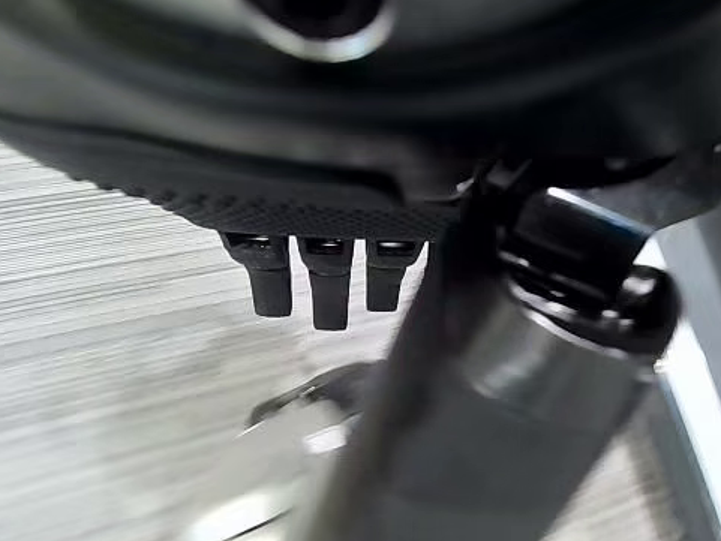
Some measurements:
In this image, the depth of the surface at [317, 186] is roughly 6.9 cm.
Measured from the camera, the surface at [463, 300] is 7.1 cm away.
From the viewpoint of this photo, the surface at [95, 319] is 53.0 cm away.
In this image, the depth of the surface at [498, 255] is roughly 6.9 cm.
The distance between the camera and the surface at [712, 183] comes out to 6.6 cm.
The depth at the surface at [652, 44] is 5.0 cm.
